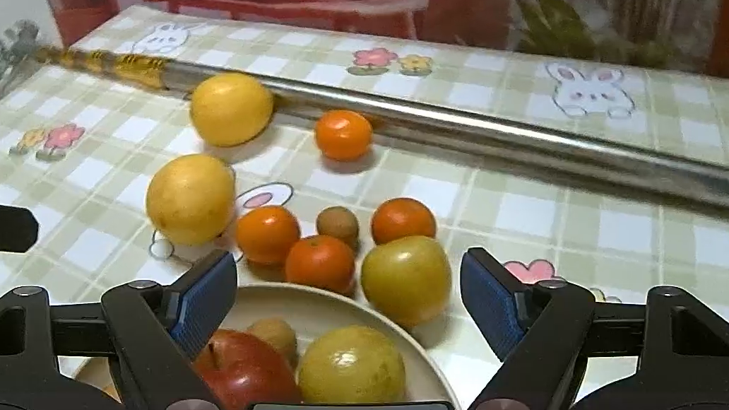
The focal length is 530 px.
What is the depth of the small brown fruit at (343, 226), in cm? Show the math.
Real size ≈ 2.6 cm
Opposite edges: (317, 215), (359, 233)
Apparent size = √((359 − 317)² + (233 − 215)²) = 46 px
Depth = focal length × real size ÷ apparent size = 530 × 2.6 ÷ 46 = 30.0 cm
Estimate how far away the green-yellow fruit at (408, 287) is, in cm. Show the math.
Real size ≈ 4.4 cm
Opposite edges: (395, 241), (419, 325)
Apparent size = √((419 − 395)² + (325 − 241)²) = 87 px
Depth = focal length × real size ÷ apparent size = 530 × 4.4 ÷ 87 = 26.8 cm
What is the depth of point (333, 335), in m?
0.224
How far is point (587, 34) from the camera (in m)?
0.634
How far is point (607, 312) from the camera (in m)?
0.086
